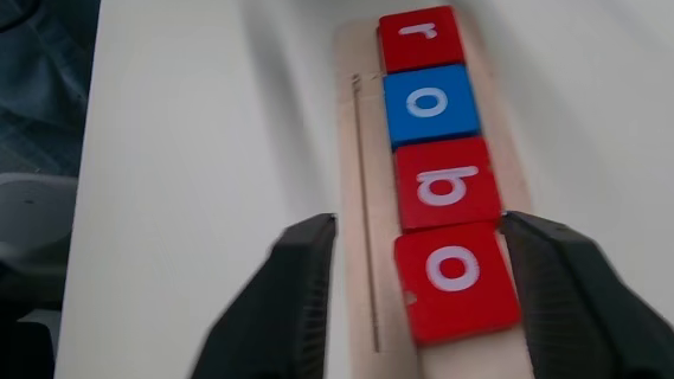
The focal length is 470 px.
**With the red letter block at (x=454, y=272) as the fixed target, is the blue block at (x=430, y=102) moved down or up in the image? Return JSON.**
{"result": "down"}

**Considering only width, is the blue block at (x=430, y=102) narrow enough to pass between fingers opened to 0.6 in? Return JSON.**
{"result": false}

**Does the red letter block at (x=454, y=272) have to shift right or left so it's in the horizontal middle of the photo? Return JSON.**
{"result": "left"}

